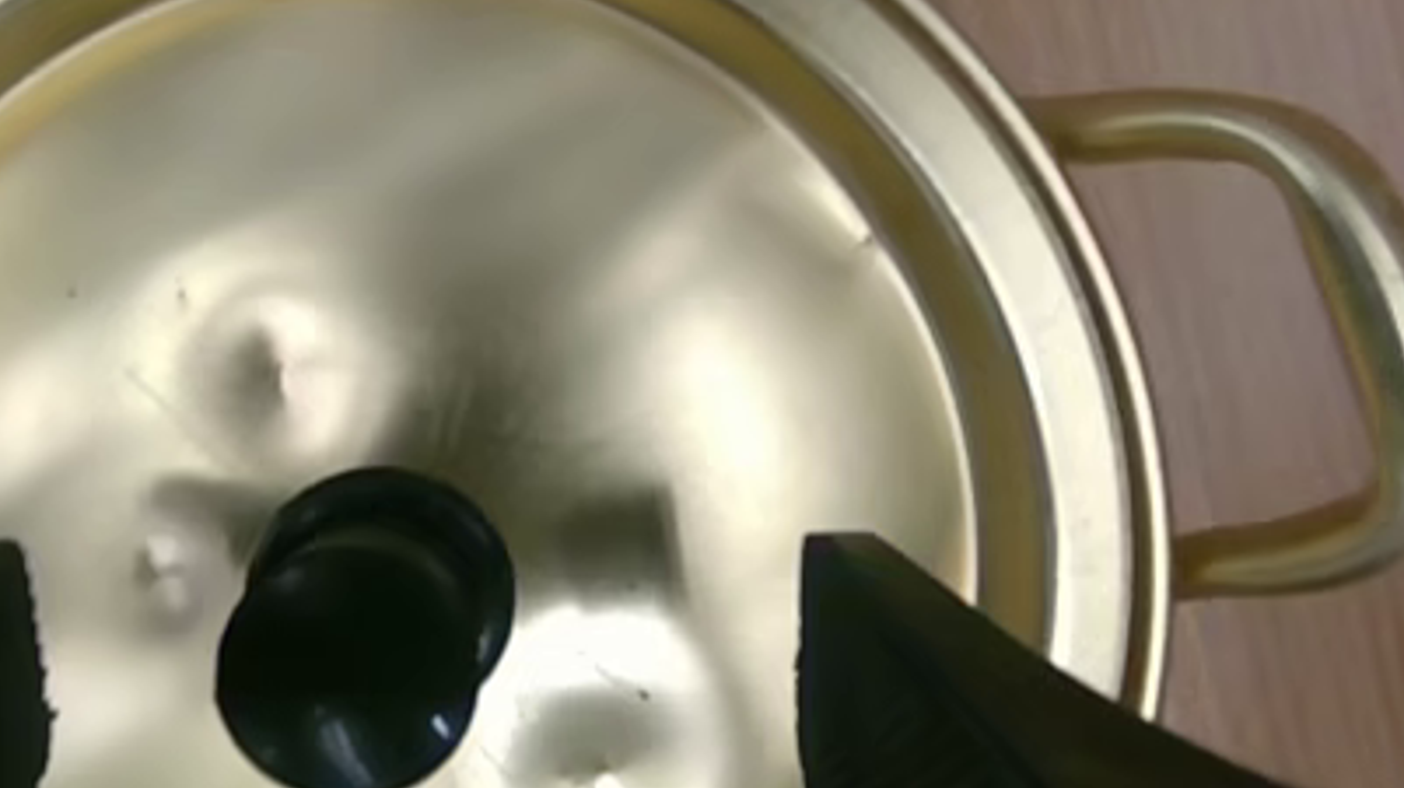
If a horizontal line swept down the image from its top edge, which would it touch first, the black knob or the lid?
the lid
Moving the lid away from the photo's centre by pushing: which side is the pusher on, right or left?
right
